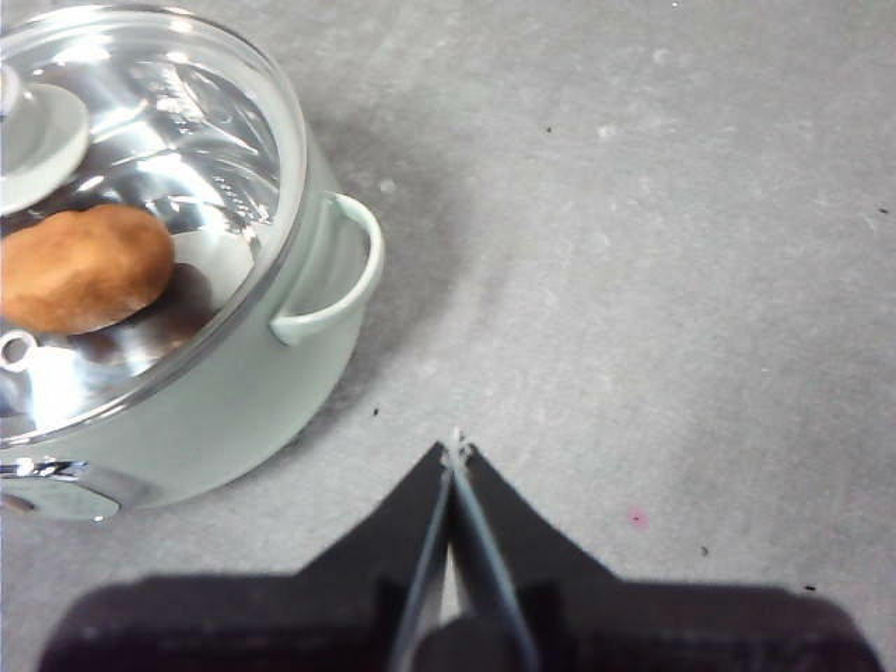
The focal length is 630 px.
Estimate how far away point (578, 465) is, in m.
0.36
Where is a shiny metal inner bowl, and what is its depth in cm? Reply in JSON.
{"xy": [193, 115], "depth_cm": 35.3}
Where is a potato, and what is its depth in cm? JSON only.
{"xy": [86, 269], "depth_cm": 31.3}
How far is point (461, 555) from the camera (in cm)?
11.0
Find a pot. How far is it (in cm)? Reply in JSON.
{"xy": [150, 409], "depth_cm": 25.5}
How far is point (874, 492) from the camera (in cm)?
33.9
